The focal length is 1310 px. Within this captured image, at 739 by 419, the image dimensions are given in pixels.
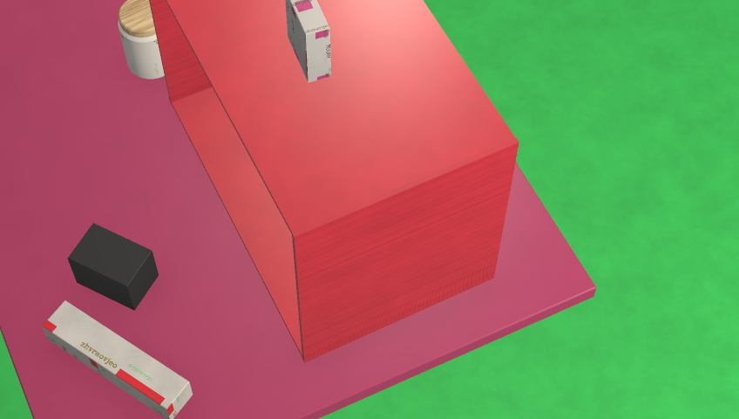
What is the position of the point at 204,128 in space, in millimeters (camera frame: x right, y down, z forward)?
(-237, -115, 1872)

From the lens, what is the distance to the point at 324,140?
1482mm

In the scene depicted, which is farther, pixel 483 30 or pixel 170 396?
pixel 483 30

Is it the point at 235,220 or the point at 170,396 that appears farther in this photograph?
the point at 235,220

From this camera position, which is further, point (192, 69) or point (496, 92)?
point (496, 92)

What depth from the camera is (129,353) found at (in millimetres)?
1649

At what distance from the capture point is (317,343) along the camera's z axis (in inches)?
65.40

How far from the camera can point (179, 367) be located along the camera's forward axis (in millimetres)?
1685

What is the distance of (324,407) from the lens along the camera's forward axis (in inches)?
65.33

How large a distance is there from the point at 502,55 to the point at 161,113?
1.043m

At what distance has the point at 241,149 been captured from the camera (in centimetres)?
185.4

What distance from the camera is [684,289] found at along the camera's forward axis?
245.5 cm

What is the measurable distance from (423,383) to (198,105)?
73.7cm

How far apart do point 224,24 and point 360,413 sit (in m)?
0.964

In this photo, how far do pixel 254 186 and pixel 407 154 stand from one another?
15.97 inches

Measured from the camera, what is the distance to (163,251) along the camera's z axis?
177.4 cm

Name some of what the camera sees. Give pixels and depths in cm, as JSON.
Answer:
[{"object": "jar", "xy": [139, 39], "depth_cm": 184.5}]

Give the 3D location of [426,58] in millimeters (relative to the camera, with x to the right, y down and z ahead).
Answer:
(67, -179, 1545)
